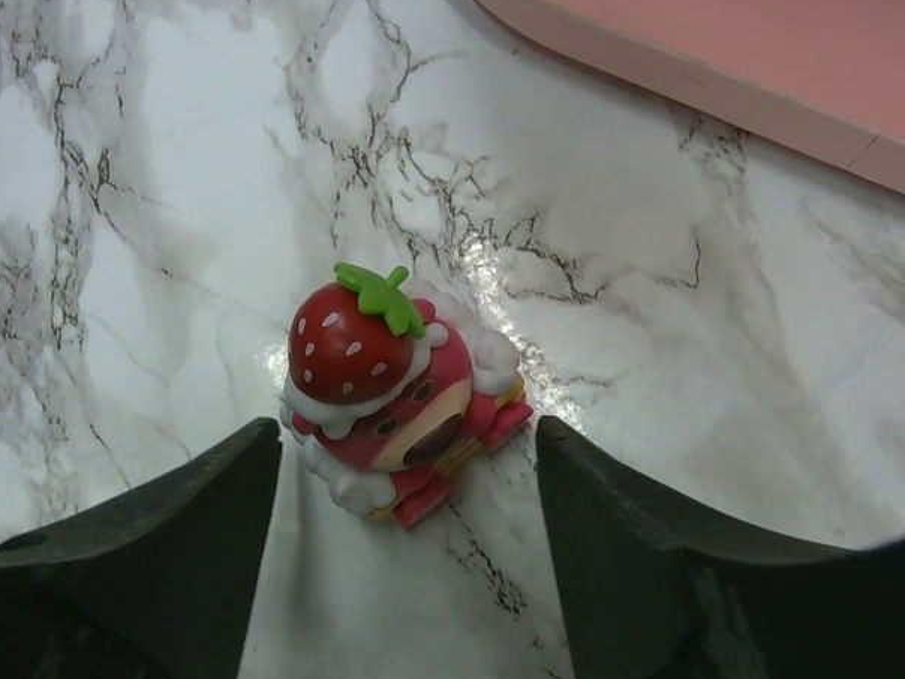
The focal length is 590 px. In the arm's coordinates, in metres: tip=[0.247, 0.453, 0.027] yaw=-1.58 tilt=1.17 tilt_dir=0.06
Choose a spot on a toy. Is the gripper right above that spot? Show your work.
Toy: pixel (400, 388)
Spot straight below the gripper: (405, 433)
Error right in the picture ≈ 0.008 m
Error up in the picture ≈ 0.000 m
Picture right, in the arm's axes = (cos(yaw), sin(yaw)) = (cos(-1.58), sin(-1.58)) = (-0.009, -1.000)
Picture up, in the arm's axes = (-sin(yaw), cos(yaw)) = (1.000, -0.009)
Move = error right × picture right + error up × picture up = 0.008 × (-0.009, -1.000) + 0.000 × (1.000, -0.009) = (0.000, -0.008) m
New position = tip + move = (0.247, 0.453) + (0.000, -0.008) = (0.247, 0.445) m
Length of the move = √(0.000² + (-0.008)²) = 0.008 m
Lined up (within 0.02 m)? 0.008 < 0.02, so yes
